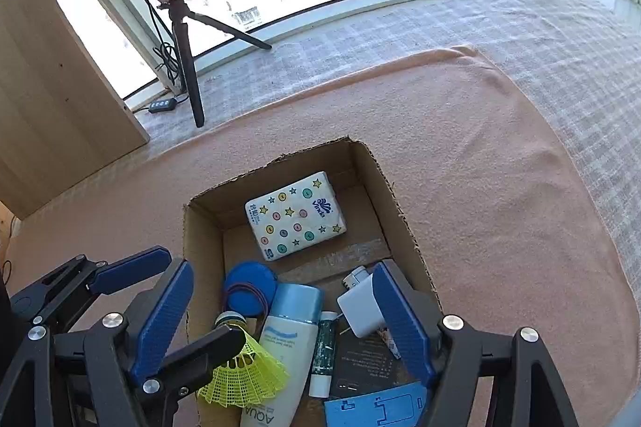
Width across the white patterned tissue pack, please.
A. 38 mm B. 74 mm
B
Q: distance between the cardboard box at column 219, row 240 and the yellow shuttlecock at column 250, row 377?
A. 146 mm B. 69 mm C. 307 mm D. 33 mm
A
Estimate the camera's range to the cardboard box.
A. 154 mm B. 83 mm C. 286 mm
C
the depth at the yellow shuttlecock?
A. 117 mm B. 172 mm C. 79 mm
B
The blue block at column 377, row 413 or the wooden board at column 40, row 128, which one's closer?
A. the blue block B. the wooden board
A
